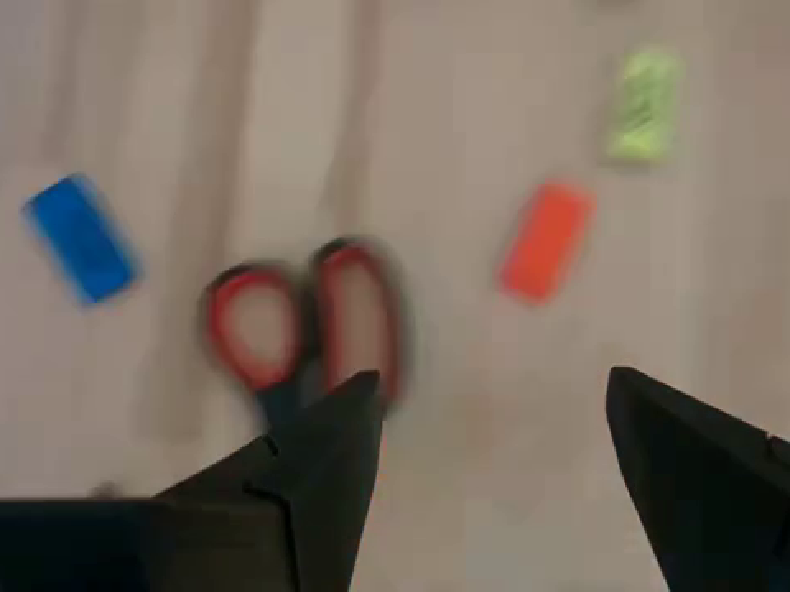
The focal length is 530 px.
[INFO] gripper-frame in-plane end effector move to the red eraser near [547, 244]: Right by 3.0 centimeters, then up by 0.3 centimeters.
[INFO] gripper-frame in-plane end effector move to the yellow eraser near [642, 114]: Right by 7.1 centimeters, then up by 5.0 centimeters.
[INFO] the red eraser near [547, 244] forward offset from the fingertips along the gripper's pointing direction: 10.5 centimeters.
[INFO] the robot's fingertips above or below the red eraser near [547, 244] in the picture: Below.
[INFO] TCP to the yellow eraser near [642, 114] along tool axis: 13.3 centimeters.
